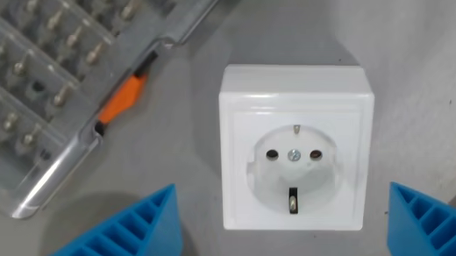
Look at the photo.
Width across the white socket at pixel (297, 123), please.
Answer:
60 millimetres
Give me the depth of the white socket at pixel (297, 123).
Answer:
208 millimetres
